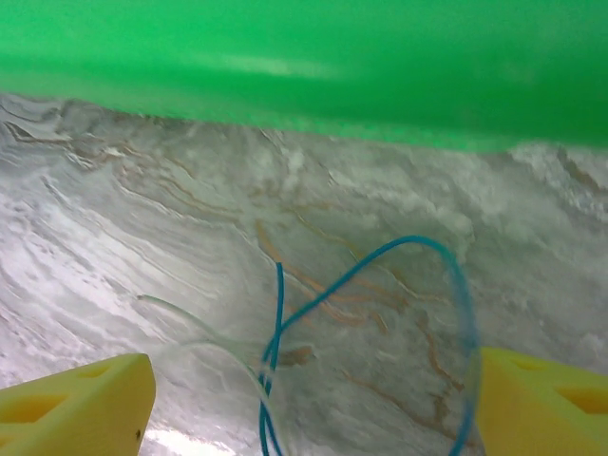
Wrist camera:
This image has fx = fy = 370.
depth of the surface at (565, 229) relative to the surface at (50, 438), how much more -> That's about 2.1 inches.
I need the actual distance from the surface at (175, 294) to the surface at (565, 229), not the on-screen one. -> 5.3 inches
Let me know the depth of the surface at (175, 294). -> About 5.6 inches from the camera.
